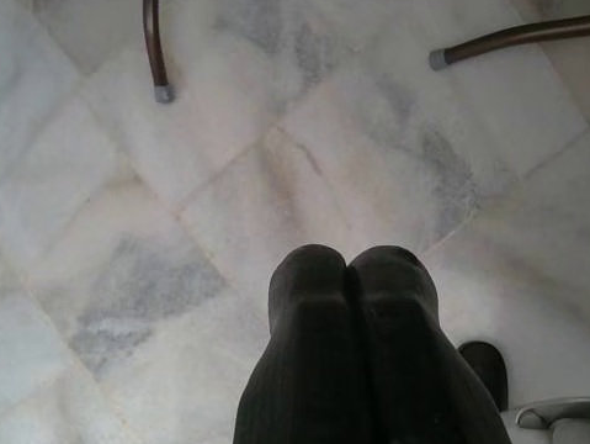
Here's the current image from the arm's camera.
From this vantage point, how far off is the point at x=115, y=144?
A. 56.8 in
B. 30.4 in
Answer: B. 30.4 in
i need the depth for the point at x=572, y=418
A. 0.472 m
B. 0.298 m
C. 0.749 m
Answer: B. 0.298 m
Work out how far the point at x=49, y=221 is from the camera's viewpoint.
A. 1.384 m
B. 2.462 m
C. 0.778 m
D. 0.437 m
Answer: C. 0.778 m
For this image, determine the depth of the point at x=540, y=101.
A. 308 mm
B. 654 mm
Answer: B. 654 mm
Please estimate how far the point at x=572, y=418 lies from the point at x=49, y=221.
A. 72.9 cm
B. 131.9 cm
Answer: A. 72.9 cm
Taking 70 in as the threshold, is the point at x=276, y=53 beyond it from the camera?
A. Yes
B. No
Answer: B. No
